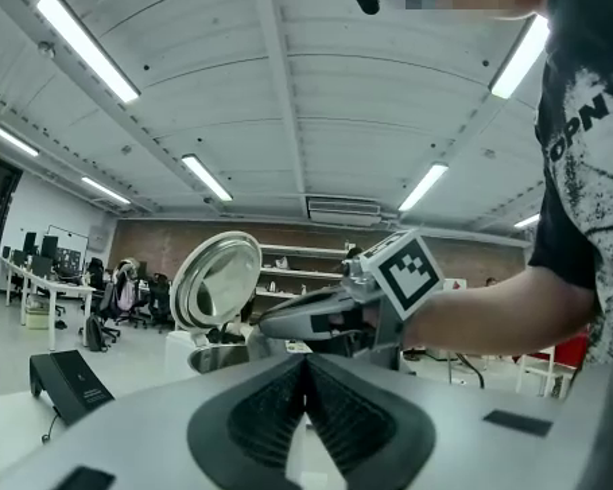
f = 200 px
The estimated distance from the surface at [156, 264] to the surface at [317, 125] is 442 cm.
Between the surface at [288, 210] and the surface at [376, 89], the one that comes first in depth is the surface at [376, 89].
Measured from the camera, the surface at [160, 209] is 430 cm away.
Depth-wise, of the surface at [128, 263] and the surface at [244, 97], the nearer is the surface at [244, 97].
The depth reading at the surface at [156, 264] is 407 cm.
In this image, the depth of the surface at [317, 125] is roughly 216 cm.
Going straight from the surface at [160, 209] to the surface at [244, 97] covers 386 cm.
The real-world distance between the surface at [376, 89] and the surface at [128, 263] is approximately 383 cm.
